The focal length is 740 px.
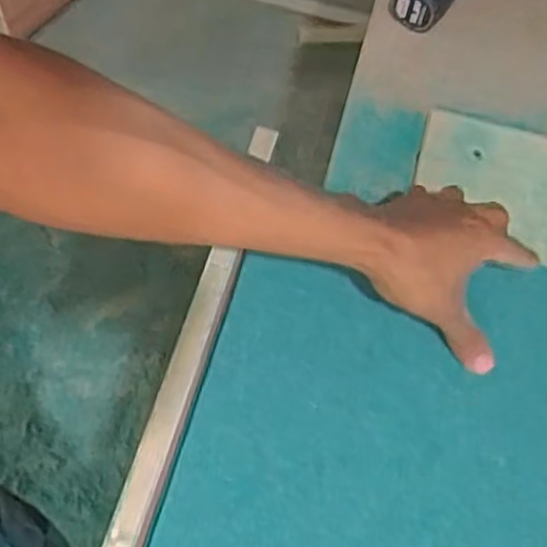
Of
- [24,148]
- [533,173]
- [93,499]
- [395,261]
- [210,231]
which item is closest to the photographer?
[24,148]

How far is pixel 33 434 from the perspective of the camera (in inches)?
50.83

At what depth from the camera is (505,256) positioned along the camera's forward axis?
51.7 centimetres

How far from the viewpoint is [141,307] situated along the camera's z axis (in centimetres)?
140.9

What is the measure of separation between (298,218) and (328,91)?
51.55 inches

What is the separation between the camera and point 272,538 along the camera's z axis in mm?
456

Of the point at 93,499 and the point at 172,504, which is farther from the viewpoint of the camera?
the point at 93,499

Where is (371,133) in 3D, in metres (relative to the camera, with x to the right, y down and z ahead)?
(0.085, -0.122, 0.649)

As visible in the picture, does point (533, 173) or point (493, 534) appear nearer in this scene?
point (493, 534)

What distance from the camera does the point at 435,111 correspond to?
2.146 ft

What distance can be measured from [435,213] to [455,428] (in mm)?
143

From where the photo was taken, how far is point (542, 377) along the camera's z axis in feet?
1.72

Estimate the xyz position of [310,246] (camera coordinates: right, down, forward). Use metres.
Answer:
(0.021, -0.016, 0.438)

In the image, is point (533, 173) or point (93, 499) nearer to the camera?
point (533, 173)

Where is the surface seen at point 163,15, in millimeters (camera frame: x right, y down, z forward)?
(-274, -640, 1801)

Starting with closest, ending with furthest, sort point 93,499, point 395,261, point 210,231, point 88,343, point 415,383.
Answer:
point 210,231 < point 395,261 < point 415,383 < point 93,499 < point 88,343

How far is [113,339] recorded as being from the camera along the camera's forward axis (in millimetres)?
1382

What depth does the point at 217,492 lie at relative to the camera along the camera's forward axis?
1.531ft

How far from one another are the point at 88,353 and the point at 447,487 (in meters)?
1.00

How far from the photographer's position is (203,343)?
475 mm

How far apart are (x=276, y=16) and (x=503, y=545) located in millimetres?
1557

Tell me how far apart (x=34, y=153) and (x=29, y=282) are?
1.16 m

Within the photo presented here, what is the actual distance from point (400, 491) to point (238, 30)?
4.936 feet
